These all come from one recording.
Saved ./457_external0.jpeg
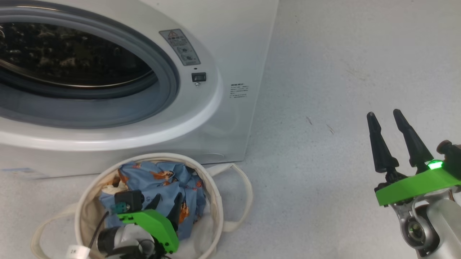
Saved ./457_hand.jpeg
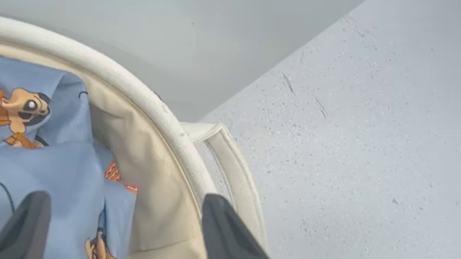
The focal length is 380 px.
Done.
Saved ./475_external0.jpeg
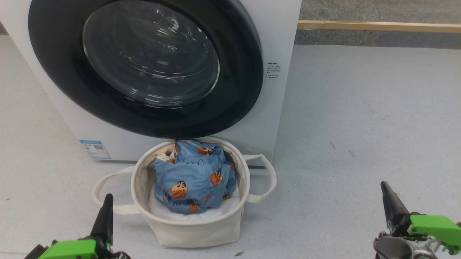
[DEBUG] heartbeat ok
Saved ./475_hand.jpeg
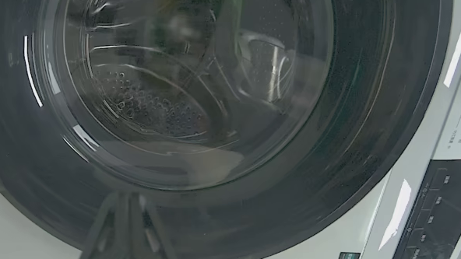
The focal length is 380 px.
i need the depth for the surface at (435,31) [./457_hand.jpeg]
I'd estimate 98.9 centimetres.
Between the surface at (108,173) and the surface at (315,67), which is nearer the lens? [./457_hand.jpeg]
Going with the surface at (108,173).
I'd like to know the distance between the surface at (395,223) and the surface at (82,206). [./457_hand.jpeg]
The distance is about 62.8 centimetres.
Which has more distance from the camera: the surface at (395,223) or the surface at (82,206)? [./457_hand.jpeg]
The surface at (395,223) is more distant.
